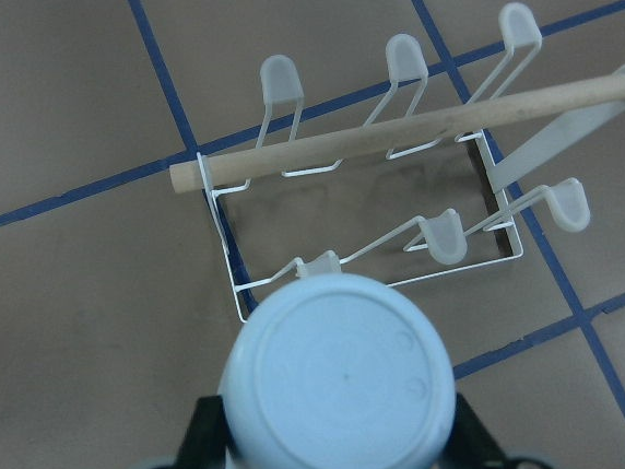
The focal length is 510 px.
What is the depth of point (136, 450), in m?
0.367
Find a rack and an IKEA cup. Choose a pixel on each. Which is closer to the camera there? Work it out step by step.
Rack: at (282, 82), depth ≈ 26.5 cm
IKEA cup: at (339, 389), depth ≈ 13.1 cm
Comparison: 13.1 < 26.5
Closer: IKEA cup
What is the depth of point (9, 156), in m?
0.410
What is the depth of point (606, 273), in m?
0.412
